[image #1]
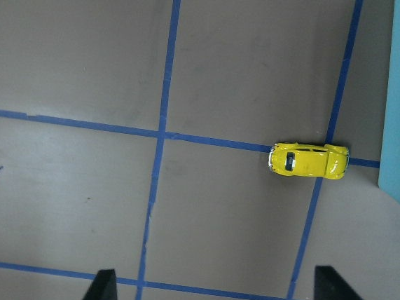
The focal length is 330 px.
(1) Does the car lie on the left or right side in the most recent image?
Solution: Right
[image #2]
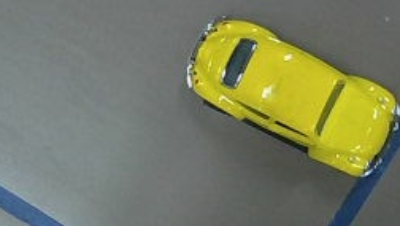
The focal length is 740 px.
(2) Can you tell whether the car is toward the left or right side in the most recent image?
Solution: Right
